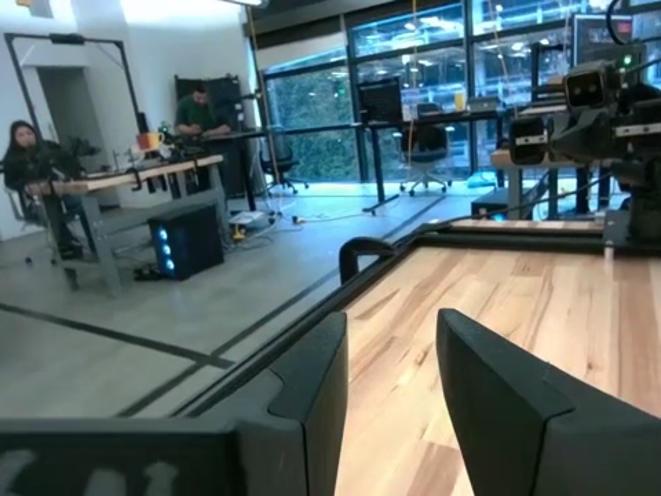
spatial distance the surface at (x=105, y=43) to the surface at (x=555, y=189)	13.6 ft.
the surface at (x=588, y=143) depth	1.7 ft.
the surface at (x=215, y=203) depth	11.4 ft.
